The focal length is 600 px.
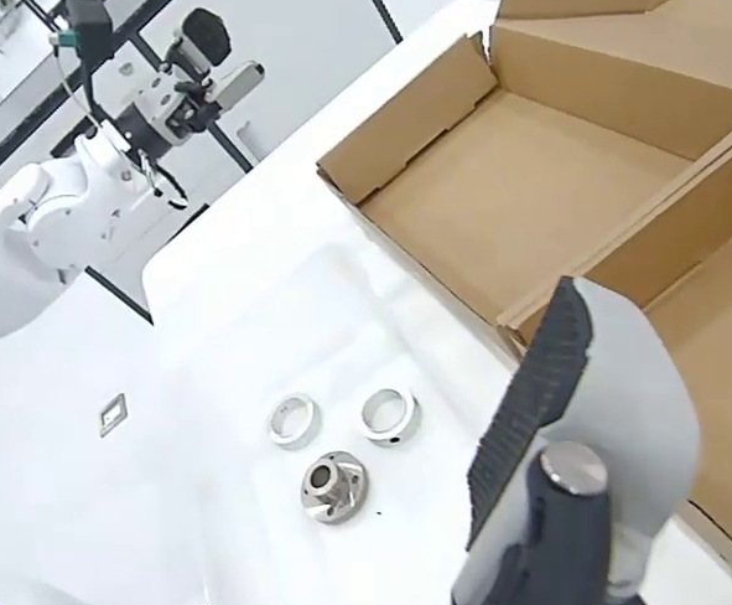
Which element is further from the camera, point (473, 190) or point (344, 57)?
point (344, 57)

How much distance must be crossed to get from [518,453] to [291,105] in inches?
41.60

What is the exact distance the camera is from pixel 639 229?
0.398 meters

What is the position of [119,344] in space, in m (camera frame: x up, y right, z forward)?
(-0.158, -0.914, 2.049)

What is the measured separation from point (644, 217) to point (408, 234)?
0.239 meters

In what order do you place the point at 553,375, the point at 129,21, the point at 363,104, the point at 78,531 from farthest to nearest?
the point at 78,531 > the point at 129,21 > the point at 363,104 > the point at 553,375

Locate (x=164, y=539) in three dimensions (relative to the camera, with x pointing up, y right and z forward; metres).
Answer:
(-0.584, -0.502, 1.383)

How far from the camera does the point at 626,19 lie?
656 mm

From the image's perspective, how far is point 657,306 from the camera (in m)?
0.432

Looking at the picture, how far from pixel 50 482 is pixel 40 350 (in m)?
0.822

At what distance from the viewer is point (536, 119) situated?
0.606 meters

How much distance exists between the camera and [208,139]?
1.024m

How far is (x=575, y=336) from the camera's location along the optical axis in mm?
99

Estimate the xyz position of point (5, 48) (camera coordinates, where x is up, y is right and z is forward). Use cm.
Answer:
(211.6, -301.3, 449.5)

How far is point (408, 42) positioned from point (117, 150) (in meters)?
0.480

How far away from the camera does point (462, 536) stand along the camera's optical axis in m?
0.397

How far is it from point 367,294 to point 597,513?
0.498 m

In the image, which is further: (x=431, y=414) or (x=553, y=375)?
(x=431, y=414)

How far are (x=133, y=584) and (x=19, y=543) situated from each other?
2.009 ft

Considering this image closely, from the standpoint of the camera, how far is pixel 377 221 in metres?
0.629

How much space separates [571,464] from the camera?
8.4cm

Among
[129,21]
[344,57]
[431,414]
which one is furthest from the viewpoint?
[344,57]

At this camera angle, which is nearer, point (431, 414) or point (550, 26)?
point (431, 414)
